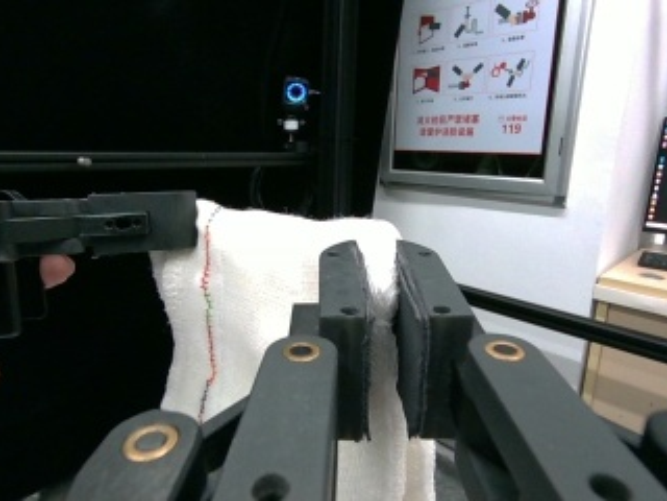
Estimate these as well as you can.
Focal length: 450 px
Find the distance between pixel (359, 426) and the cloth located at (280, 282).

8 cm

pixel (392, 38) or pixel (359, 426) nearer to camera

Pixel (359, 426)

checking depth order, the cloth located at (280, 282) or pixel (645, 153) nearer the camera?

The cloth located at (280, 282)

